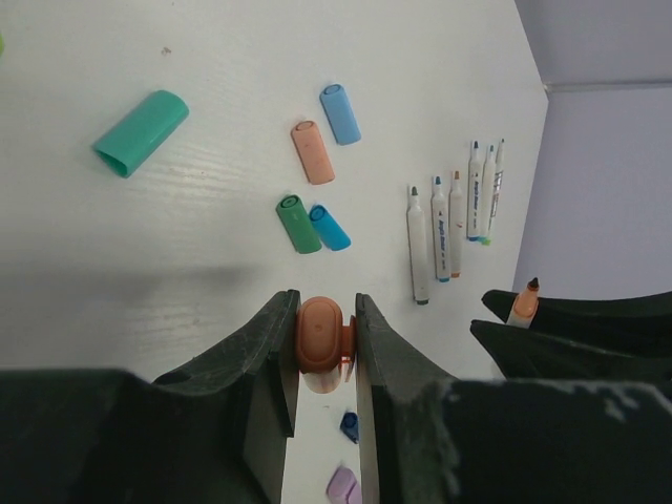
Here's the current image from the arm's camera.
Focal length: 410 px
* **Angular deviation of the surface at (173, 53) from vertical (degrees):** 90
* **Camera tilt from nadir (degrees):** 57
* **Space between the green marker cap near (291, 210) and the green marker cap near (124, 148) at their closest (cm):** 6.6
